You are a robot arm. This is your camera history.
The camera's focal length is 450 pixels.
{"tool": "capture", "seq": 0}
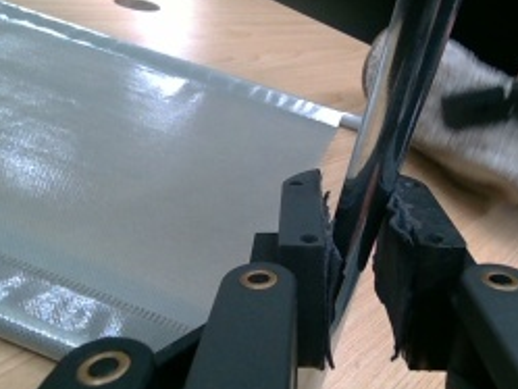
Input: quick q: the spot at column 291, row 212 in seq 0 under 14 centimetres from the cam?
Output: Yep
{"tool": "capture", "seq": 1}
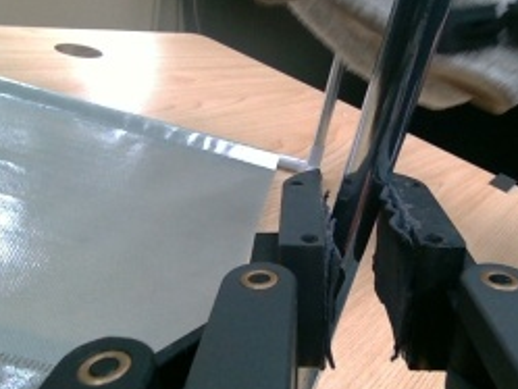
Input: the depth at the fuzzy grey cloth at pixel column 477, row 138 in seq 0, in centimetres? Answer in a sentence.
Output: It's about 26.7 centimetres away.
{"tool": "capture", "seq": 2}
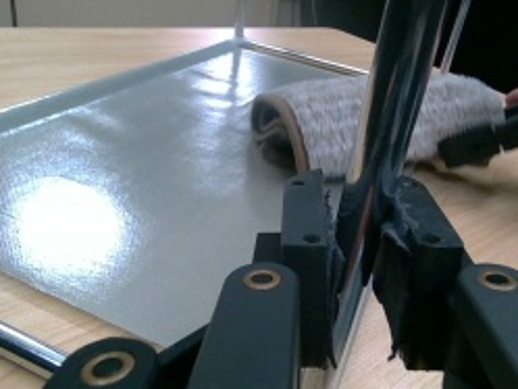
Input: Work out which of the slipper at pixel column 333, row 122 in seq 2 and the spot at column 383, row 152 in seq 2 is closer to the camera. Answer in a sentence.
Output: That's the spot at column 383, row 152 in seq 2.
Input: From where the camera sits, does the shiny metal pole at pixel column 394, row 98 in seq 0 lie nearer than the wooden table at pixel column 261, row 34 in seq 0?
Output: Yep
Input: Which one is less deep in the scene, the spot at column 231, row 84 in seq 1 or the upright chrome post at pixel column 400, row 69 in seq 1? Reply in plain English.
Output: The upright chrome post at pixel column 400, row 69 in seq 1, it seems.
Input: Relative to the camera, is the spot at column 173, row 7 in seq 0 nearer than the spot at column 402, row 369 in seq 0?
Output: Nope
